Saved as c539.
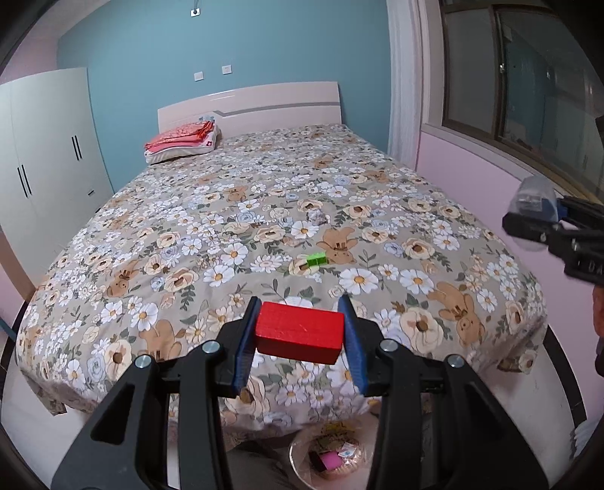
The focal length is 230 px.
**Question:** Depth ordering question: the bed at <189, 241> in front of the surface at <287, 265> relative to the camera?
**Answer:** no

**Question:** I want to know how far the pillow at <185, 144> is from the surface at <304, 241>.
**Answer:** 1.544 meters

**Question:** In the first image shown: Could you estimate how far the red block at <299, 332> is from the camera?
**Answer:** 0.094 meters

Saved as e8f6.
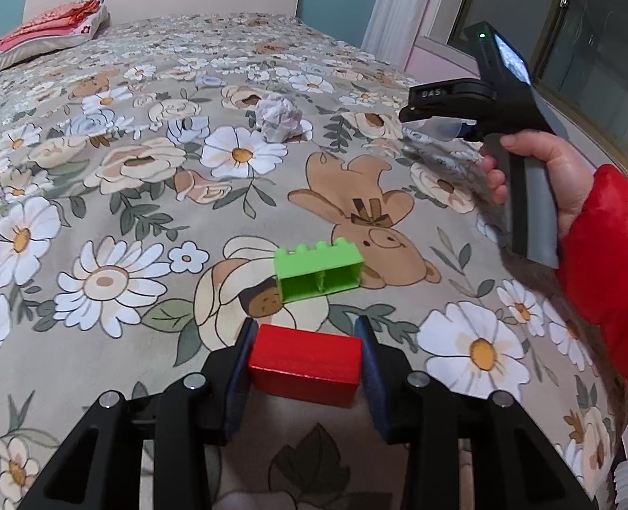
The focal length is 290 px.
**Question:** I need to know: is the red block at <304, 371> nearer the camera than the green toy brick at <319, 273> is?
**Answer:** yes

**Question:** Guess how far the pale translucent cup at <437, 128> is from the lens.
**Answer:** 0.283 meters

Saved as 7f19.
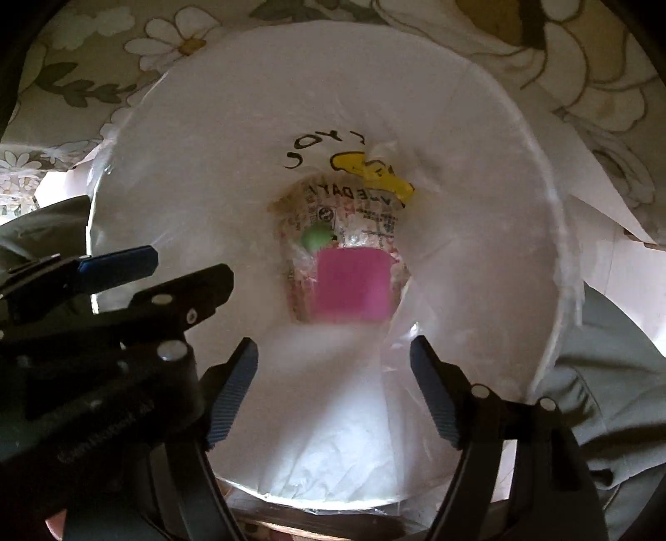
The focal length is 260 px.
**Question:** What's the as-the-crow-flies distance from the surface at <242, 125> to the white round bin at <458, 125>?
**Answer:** 0.126 meters

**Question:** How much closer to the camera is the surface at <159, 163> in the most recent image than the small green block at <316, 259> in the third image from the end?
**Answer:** 0.393 meters

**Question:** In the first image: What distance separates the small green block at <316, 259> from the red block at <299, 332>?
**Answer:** 0.420 meters

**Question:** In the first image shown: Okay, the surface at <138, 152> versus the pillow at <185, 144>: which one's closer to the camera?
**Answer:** the pillow at <185, 144>

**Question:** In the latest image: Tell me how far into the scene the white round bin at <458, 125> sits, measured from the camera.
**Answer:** 0.082 meters

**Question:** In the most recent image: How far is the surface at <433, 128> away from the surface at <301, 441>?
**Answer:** 0.211 meters

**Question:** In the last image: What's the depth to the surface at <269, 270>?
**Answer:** 0.324 meters

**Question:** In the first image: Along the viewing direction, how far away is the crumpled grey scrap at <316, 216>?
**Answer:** 0.702 meters

